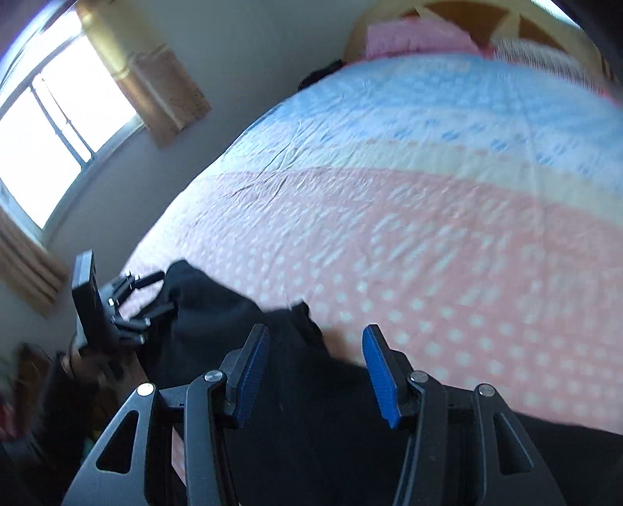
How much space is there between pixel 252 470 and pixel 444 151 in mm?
413

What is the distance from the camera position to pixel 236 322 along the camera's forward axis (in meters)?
0.221

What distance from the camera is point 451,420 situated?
56 mm

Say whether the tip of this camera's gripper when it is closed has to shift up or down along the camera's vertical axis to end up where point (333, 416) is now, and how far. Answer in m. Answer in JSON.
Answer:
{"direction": "down", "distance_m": 0.065}

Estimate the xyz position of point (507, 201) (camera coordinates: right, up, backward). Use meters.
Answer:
(0.208, 0.072, -0.186)

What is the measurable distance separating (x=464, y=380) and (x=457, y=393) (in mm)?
95

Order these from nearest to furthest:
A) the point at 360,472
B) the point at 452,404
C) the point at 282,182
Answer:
the point at 452,404
the point at 360,472
the point at 282,182

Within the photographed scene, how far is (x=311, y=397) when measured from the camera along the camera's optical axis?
0.155m

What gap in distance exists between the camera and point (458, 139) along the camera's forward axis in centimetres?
26.6

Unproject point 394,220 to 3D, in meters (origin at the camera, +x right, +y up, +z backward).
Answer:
(0.086, 0.051, -0.240)

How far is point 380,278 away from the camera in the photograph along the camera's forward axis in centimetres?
21.0

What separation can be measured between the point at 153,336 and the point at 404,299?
29.6 cm

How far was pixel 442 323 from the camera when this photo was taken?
0.163m

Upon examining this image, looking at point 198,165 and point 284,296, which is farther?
point 198,165

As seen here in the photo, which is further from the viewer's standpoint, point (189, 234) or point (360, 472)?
point (189, 234)

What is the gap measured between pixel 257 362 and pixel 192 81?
1.587m

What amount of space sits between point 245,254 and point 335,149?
9.22 inches

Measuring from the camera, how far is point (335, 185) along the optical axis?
1.038 ft

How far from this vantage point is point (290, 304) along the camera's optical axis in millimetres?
236

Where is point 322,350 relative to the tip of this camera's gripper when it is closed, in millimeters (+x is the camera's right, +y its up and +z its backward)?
(7, -31, -62)

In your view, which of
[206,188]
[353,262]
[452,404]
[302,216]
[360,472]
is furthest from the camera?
[206,188]

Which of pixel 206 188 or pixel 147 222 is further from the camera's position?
pixel 147 222

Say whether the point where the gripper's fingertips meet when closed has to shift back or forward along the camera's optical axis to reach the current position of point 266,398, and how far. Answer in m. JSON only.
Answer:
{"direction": "forward", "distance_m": 0.035}

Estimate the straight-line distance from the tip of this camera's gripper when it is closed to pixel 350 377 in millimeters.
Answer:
58

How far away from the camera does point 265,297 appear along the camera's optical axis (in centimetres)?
25.5

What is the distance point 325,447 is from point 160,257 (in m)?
0.491

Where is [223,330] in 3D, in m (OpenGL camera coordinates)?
(-0.087, -0.061, -0.218)
